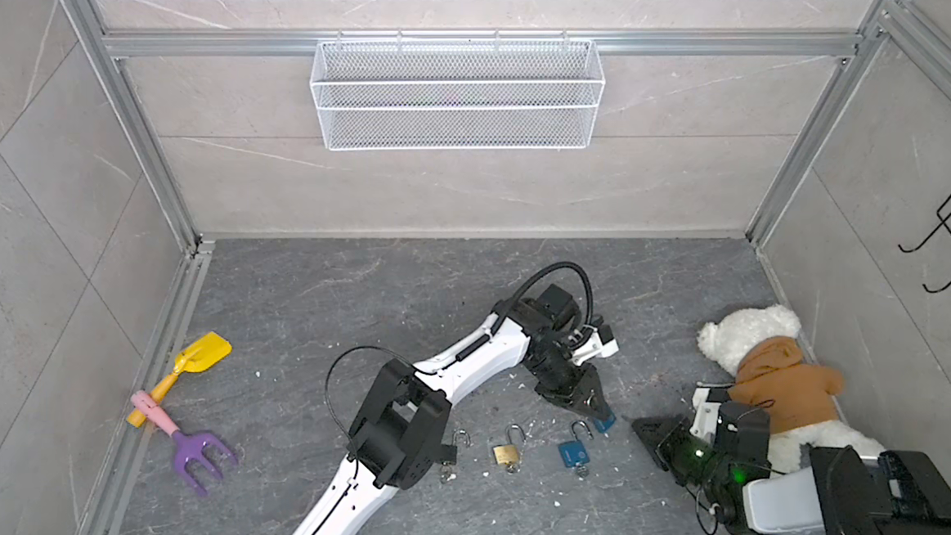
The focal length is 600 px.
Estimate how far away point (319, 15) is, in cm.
92.1
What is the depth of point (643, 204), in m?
1.213
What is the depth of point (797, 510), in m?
0.599
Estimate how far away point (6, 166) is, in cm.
75.9
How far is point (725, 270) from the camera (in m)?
1.188
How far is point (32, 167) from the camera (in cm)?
78.2
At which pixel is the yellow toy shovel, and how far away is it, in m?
(213, 349), 1.060 m
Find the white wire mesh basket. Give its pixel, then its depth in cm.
(356, 104), 95.5 cm
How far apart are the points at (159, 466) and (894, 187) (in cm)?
120.8
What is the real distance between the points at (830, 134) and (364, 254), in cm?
88.3
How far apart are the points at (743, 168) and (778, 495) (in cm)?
72.2
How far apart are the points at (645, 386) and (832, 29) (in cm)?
64.0
